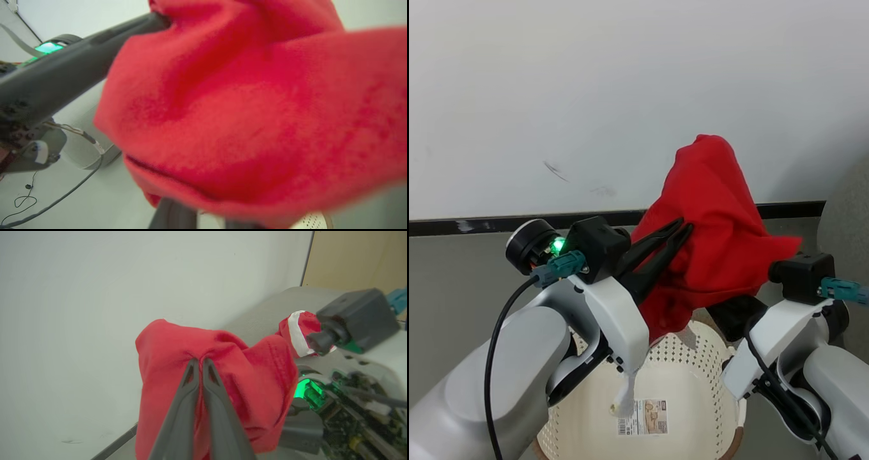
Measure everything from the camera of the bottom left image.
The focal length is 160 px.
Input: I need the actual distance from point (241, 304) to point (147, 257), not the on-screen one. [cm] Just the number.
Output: 58.8
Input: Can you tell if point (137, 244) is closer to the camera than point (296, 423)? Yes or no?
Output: No
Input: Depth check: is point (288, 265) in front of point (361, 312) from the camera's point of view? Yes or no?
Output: No
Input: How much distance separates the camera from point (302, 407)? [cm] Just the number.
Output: 11.9
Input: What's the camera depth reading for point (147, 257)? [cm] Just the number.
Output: 43.4
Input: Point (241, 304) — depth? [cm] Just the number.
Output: 88.7
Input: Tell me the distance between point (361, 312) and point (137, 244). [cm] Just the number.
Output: 48.0
